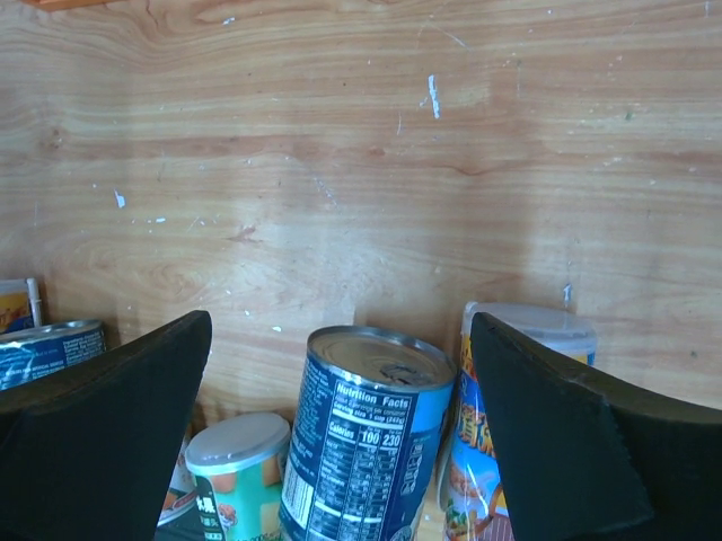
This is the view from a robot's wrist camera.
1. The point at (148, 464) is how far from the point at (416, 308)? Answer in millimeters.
Straight line: 198 millimeters.
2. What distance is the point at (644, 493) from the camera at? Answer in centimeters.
It's about 6.2 centimeters away.
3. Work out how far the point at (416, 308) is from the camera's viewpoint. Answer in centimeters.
The camera is 28.2 centimeters from the point at (416, 308).
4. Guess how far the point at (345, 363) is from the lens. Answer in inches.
8.7 inches.
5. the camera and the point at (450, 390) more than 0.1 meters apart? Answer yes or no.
Yes.
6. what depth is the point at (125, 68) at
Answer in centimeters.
Around 33.2 centimeters.
